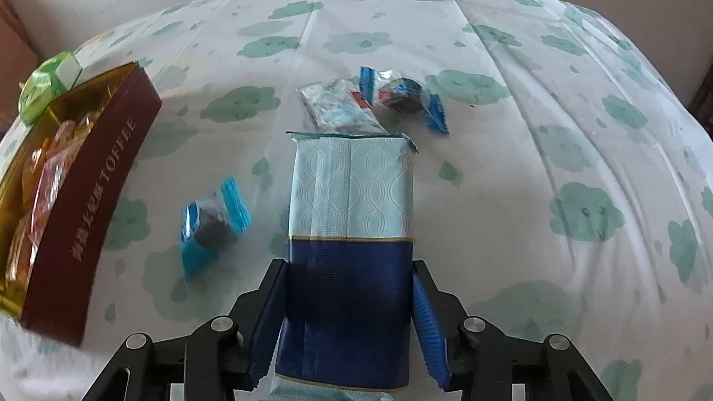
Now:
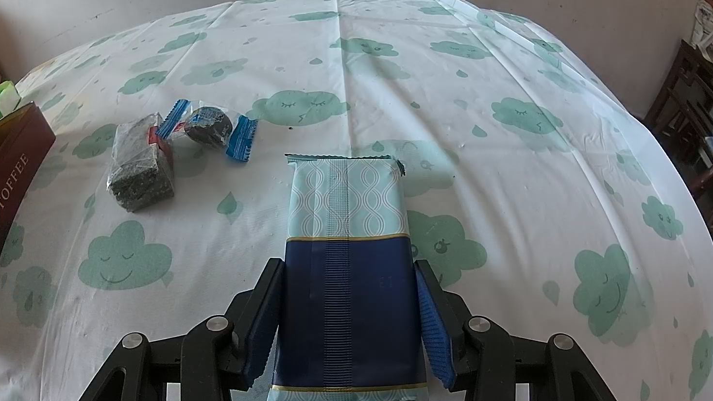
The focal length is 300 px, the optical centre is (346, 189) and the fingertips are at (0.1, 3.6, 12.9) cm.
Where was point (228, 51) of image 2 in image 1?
[360, 23]
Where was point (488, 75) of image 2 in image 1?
[591, 72]
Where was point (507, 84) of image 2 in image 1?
[606, 81]
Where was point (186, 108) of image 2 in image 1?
[375, 77]
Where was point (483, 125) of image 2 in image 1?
[602, 117]
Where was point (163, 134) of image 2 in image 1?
[369, 99]
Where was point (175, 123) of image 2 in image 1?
[374, 91]
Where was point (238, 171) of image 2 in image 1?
[442, 142]
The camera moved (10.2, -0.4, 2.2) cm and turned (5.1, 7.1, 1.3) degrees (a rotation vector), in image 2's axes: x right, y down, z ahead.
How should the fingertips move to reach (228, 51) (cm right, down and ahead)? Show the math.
In image 1: (360, 23)
Lens distortion: too large to triangulate
Depth ~ 27.8 cm
Right of the camera ~ -12.6 cm
Down from the camera ~ -14.8 cm
Offset = (right, down, depth) - fingertips = (-12.6, -14.8, 27.8) - (0.1, 3.6, 12.9) = (-12.7, -18.4, 14.9) cm
Between the fingers? no
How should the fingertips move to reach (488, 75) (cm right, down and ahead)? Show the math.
In image 1: (591, 72)
Lens distortion: too large to triangulate
Depth ~ 24.9 cm
Right of the camera ~ 13.6 cm
Down from the camera ~ -10.8 cm
Offset = (right, down, depth) - fingertips = (13.6, -10.8, 24.9) - (0.1, 3.6, 12.9) = (13.5, -14.4, 12.0) cm
Between the fingers? no
